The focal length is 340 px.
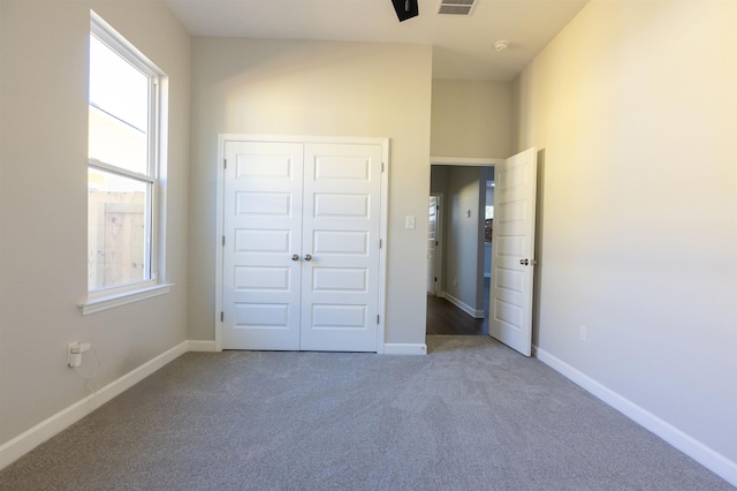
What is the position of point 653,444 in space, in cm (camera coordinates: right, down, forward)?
(155, 108, 184)

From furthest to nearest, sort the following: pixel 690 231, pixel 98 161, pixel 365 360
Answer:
pixel 365 360 > pixel 98 161 > pixel 690 231

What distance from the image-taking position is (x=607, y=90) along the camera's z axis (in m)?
2.38

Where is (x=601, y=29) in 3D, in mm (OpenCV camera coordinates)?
(1684, -1559, 2447)

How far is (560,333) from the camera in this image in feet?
9.41

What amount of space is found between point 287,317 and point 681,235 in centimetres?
291

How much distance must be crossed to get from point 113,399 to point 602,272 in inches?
135

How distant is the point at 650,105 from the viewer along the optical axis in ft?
6.70

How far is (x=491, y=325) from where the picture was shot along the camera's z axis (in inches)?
154

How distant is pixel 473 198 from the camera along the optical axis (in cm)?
517

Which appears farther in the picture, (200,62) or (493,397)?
(200,62)

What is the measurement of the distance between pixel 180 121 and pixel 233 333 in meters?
1.96

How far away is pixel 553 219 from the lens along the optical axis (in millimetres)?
2996

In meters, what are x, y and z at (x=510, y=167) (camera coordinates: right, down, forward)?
(1.48, -0.81, 3.53)

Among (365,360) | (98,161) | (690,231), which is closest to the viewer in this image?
(690,231)

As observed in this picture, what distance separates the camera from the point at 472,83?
3.78 m

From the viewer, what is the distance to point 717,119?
166cm

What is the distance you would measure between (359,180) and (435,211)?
3.86 metres

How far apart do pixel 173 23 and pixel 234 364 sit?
9.49 ft

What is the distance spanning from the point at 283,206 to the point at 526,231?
7.52 feet

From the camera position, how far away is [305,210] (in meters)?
3.16

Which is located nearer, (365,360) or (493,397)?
(493,397)

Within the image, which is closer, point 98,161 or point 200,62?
point 98,161
